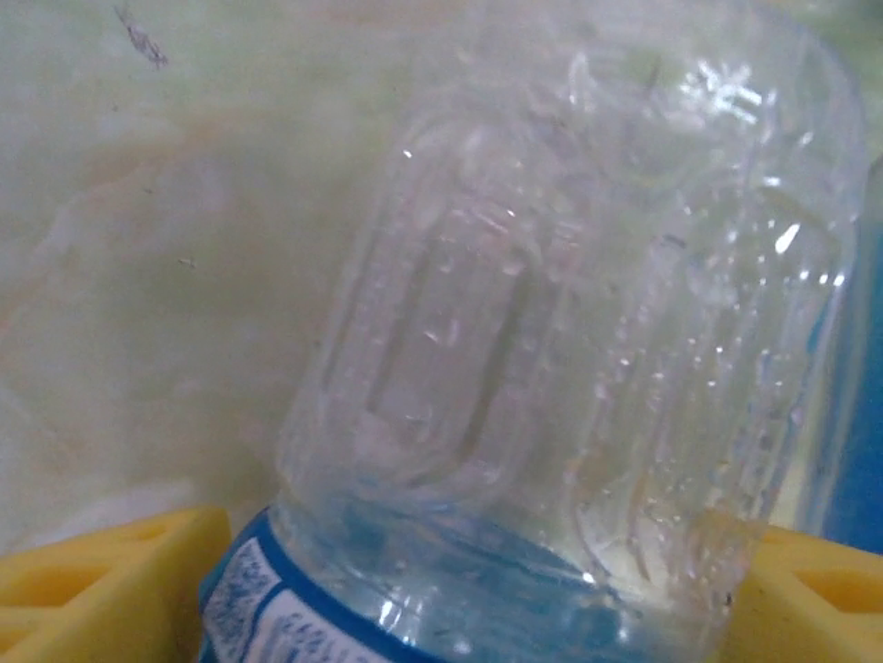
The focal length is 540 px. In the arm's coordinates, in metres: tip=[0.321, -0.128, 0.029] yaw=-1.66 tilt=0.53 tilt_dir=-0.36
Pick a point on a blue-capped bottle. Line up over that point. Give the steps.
Blue-capped bottle: at (544, 421)
Going straight down, the gripper lands at: (447, 500)
Gap right in the image ~ 0.018 m
Gap up in the image ~ 0.014 m
Image right, in the arm's axes = (cos(yaw), sin(yaw)) = (cos(-1.66), sin(-1.66)) = (-0.089, -0.996)
Image up, in the arm's axes = (-sin(yaw), cos(yaw)) = (0.996, -0.089)
Move = gap right * image right + gap up * image up = 0.018 * (-0.089, -0.996) + 0.014 * (0.996, -0.089) = (0.012, -0.019) m
Target = tip + move = (0.321, -0.128) + (0.012, -0.019) = (0.333, -0.147) m
Distance to move = sqrt(0.012**2 + (-0.019)**2) = 0.022 m
Lined up to begin with (within 0.02 m)? 0.022 >= 0.02, so no
